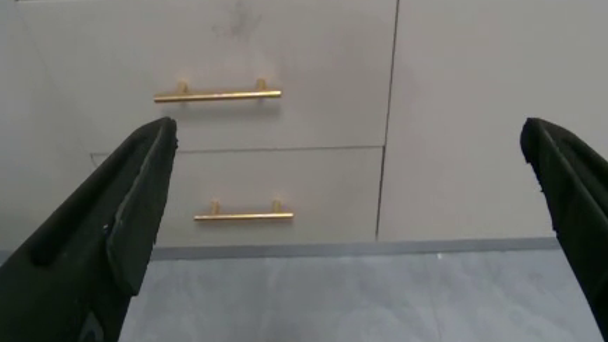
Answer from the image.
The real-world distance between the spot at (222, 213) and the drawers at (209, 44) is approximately 314 mm.
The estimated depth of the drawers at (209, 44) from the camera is 522 mm.
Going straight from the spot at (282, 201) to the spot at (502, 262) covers 439 mm.
